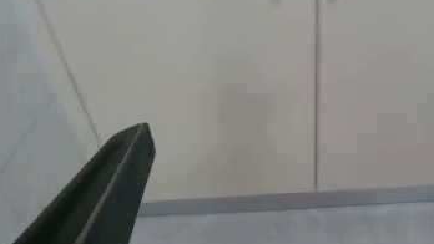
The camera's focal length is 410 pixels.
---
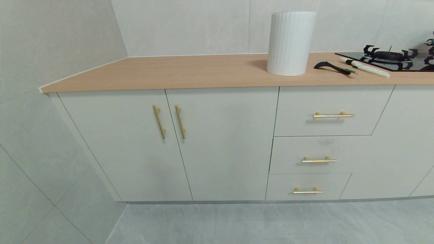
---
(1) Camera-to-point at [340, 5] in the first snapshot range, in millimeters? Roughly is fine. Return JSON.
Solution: {"value_mm": 569}
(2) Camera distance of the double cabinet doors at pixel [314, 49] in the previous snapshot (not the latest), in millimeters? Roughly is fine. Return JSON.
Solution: {"value_mm": 614}
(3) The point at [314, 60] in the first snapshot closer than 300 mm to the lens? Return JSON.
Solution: {"value": false}
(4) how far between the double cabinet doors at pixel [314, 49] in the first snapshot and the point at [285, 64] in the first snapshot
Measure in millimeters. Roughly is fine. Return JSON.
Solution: {"value_mm": 50}
